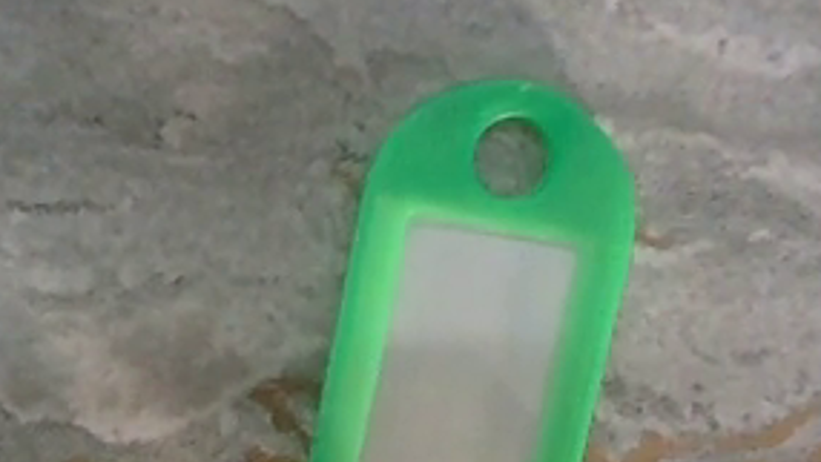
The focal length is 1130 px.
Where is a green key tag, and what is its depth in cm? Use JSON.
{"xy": [463, 374], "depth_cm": 9.1}
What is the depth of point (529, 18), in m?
0.086
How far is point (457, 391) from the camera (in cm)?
9.2
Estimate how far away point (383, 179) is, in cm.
8.4
